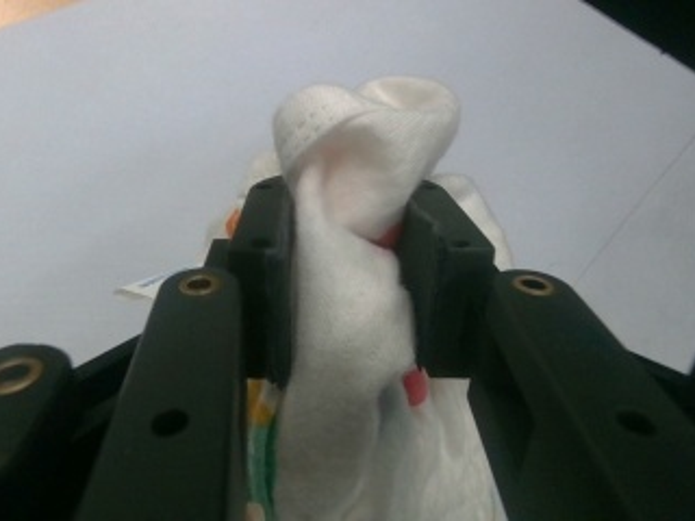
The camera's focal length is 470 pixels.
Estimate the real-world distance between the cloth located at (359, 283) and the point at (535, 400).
4.0 cm
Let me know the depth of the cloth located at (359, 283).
9.4 cm
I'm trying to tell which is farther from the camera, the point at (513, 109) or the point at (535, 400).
The point at (513, 109)
